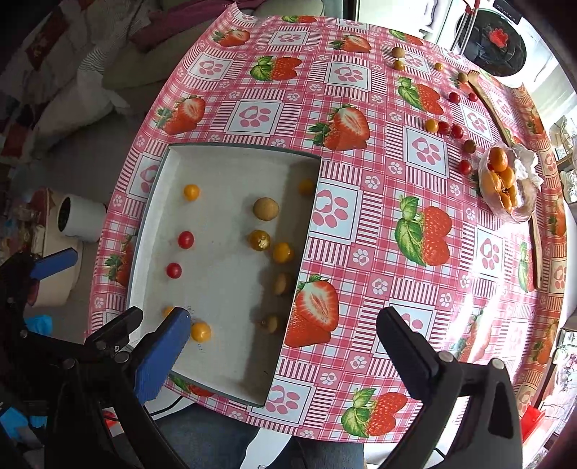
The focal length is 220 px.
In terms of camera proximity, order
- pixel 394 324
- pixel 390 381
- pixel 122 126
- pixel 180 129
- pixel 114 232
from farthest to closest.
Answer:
pixel 122 126, pixel 180 129, pixel 114 232, pixel 390 381, pixel 394 324

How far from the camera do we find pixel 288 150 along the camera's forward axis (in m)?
0.233

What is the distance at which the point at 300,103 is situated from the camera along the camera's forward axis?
0.277m

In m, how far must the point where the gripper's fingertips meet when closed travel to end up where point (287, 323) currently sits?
0.091

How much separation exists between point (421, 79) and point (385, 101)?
0.417ft

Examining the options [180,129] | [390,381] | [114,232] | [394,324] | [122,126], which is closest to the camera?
[394,324]

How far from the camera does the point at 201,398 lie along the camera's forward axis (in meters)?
0.239

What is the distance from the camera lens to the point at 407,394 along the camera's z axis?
21.0 centimetres

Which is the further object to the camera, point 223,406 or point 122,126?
point 122,126

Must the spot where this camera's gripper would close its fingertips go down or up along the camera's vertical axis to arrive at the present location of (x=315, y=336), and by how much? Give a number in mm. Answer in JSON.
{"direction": "down", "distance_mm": 67}

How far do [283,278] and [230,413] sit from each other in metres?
0.205

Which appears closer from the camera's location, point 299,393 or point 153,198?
point 299,393

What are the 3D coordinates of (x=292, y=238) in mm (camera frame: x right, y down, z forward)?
(10, -9, 250)

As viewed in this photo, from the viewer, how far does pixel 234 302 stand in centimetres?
24.9

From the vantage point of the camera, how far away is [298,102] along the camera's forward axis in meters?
0.277

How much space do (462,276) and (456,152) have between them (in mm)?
184

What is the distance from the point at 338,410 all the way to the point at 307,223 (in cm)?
24.2

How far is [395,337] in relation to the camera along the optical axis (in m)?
0.086

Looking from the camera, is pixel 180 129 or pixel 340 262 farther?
pixel 180 129

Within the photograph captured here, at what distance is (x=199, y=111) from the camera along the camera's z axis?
0.297m

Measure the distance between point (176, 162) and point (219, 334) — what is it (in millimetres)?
245

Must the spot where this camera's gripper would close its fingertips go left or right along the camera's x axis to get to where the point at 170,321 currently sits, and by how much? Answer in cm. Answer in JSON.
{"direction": "left", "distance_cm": 5.4}

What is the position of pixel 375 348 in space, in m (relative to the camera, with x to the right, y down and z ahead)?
(0.110, 0.121, 0.227)

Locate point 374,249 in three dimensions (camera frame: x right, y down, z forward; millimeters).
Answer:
(106, 4, 241)

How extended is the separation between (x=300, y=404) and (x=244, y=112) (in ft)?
1.354

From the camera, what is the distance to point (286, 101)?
0.920 feet

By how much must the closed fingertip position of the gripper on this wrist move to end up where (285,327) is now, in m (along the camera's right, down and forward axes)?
(0.002, 0.044, 0.081)
